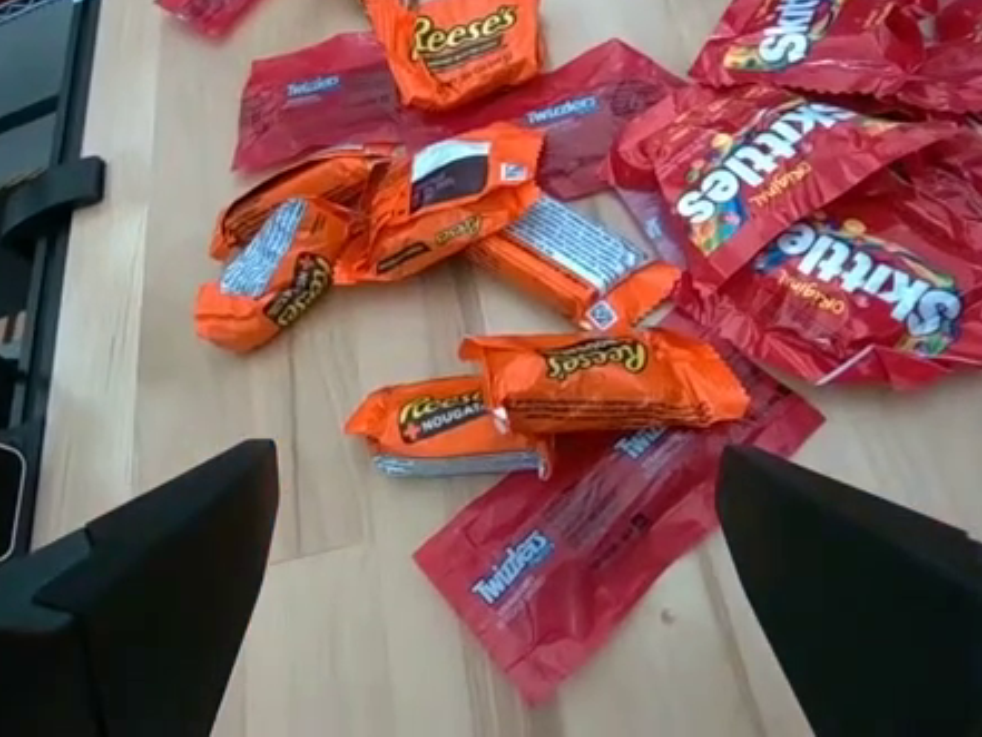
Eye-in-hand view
How broad is the orange candy wrapper at (631, 379), in inches? Round it. Just the number. 1
Tell me how long the orange candy wrapper at (631, 379) is, end to end. [inches] Round it. Just the number. 3
Out of the orange candy wrapper at (631, 379) and the red packet at (818, 32), which is closer in? orange candy wrapper
